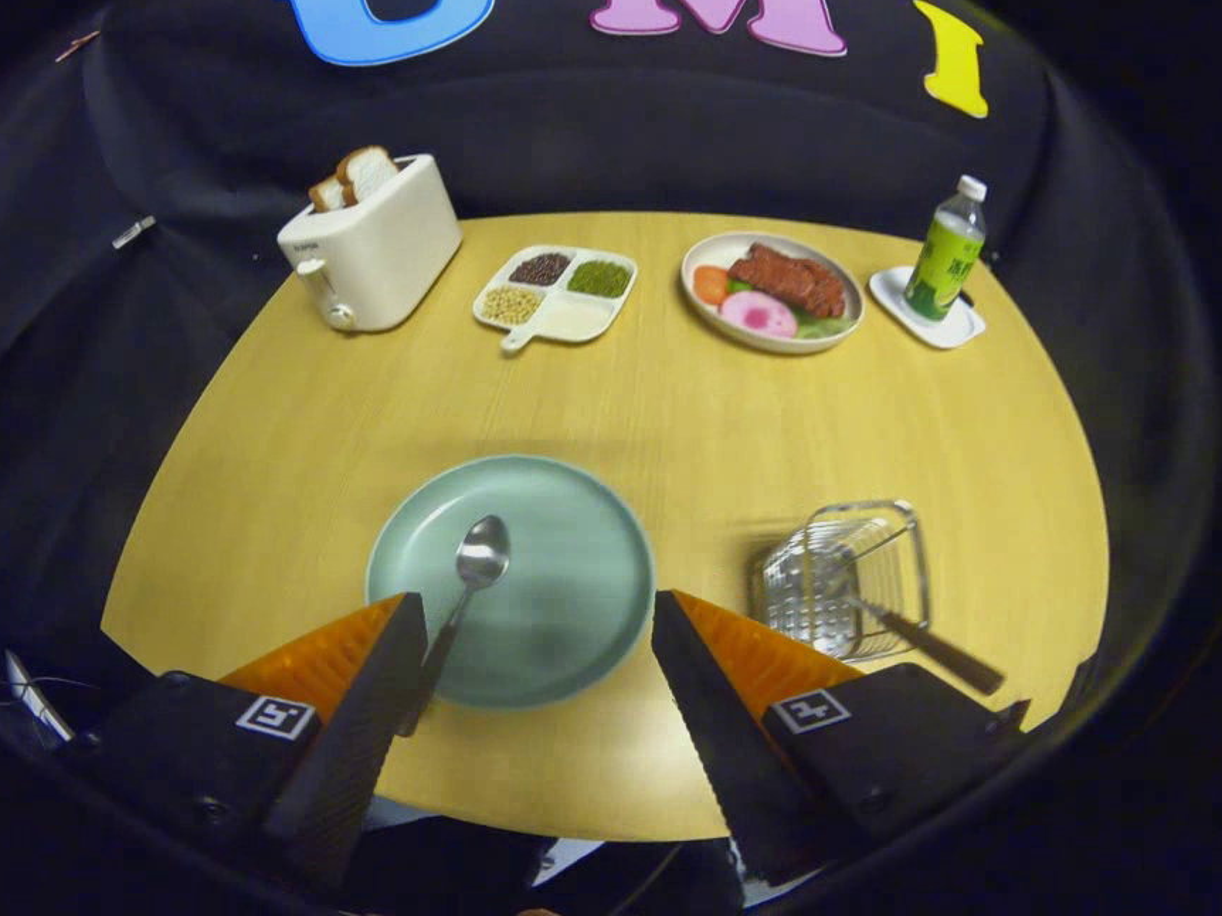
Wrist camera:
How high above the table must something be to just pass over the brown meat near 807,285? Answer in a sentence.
The top of the brown meat near 807,285 is 42 mm above the table.
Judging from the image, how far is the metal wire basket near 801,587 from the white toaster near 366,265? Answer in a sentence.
In the real scene, the metal wire basket near 801,587 and the white toaster near 366,265 are separated by 498 mm, point to point.
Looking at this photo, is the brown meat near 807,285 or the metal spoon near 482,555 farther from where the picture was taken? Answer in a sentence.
Of the brown meat near 807,285 and the metal spoon near 482,555, the one sitting further away is the brown meat.
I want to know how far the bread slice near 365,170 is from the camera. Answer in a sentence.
The depth at the bread slice near 365,170 is 418 mm.
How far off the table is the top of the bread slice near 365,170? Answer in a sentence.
The top of the bread slice near 365,170 is 204 mm above the table.
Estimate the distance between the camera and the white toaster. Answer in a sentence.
The distance from the camera to the white toaster is 430 mm.
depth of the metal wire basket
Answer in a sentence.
The distance between the lens and the metal wire basket is 243 mm.
